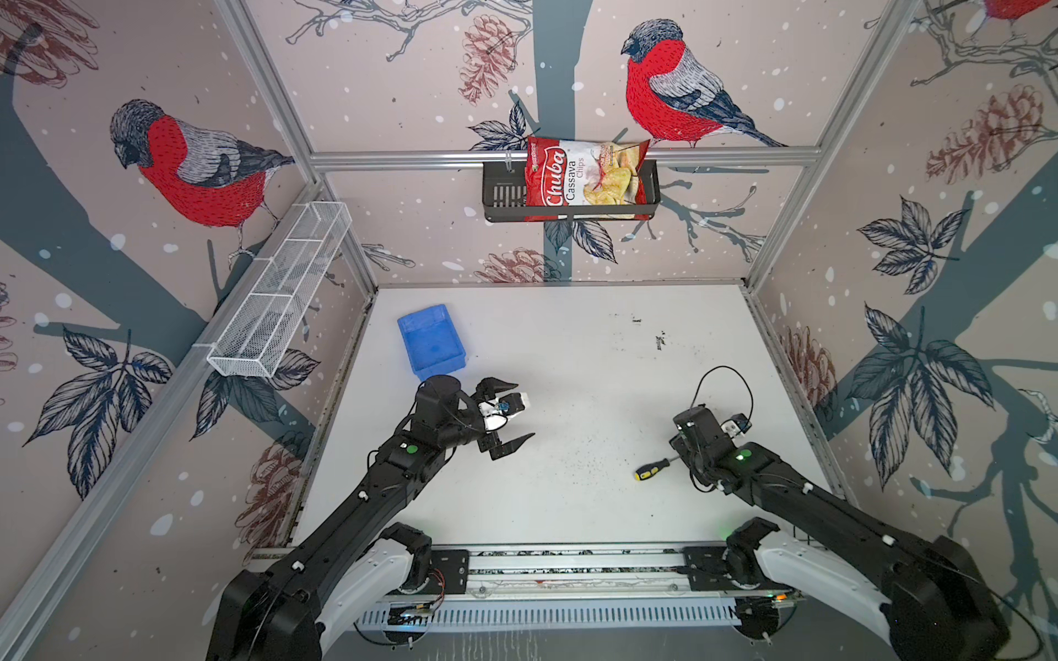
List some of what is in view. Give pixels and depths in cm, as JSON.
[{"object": "red cassava chips bag", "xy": [558, 172], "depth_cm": 88.9}]
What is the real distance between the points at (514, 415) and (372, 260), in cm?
78.8
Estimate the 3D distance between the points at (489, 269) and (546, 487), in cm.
66.4
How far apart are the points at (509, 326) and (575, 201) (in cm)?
40.3
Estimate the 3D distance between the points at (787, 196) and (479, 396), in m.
0.941
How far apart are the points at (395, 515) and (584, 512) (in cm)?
43.1
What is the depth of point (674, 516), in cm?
81.5
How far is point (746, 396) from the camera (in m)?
0.728
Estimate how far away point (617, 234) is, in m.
1.159
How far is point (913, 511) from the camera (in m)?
0.743
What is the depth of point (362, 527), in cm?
48.3
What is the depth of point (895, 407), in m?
0.772
